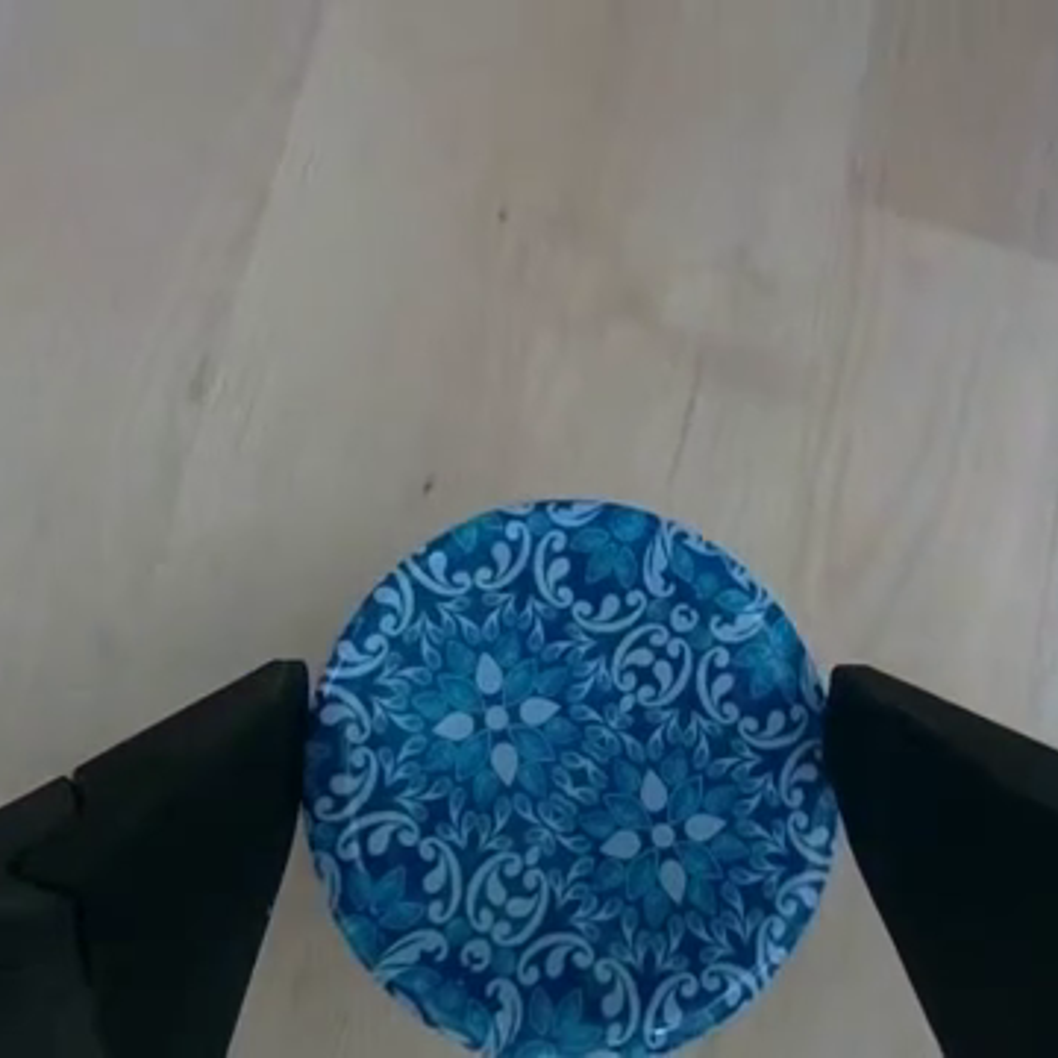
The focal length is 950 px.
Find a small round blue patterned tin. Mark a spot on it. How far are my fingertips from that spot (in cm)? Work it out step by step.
Where the fingertips would meet: at (564, 705), depth ≈ 11.0 cm
Small round blue patterned tin: at (574, 821), depth ≈ 10.4 cm
Forward = object depth - fingertip depth = 10.4 - 11.0 = -0.6 cm
Right of the fingertips ≈ 0.1 cm
Down from the fingertips ≈ 1.2 cm
Total distance = sqrt(forward^2 + right^2 + down^2) = sqrt((-0.6)^2 + 0.1^2 + 1.2^2) = 1.3 cm
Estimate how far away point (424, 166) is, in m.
0.15
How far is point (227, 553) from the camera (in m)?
0.14
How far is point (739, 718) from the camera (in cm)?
10.7
